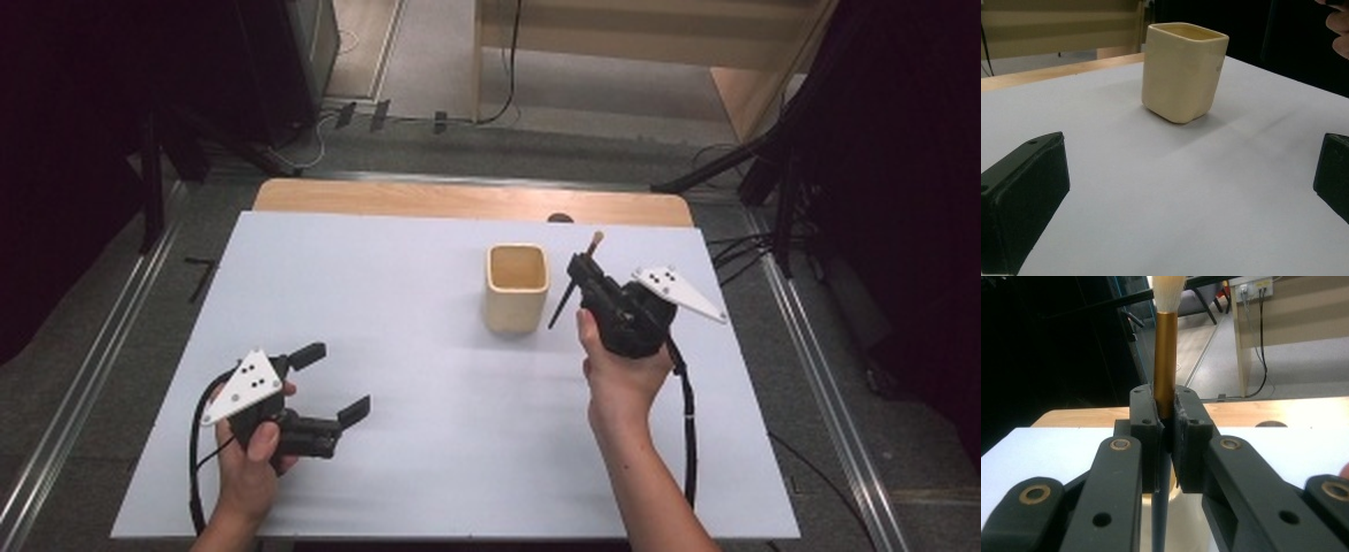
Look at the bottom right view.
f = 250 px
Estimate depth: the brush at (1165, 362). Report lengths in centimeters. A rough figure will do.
Approximately 10 cm.

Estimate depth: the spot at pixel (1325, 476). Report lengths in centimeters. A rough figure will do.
Approximately 7 cm.

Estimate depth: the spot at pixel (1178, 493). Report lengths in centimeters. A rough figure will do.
Approximately 17 cm.

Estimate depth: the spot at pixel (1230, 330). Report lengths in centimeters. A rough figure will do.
Approximately 292 cm.

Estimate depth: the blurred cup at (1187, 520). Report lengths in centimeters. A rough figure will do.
Approximately 19 cm.

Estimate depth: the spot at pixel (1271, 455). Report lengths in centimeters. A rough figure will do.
Approximately 33 cm.

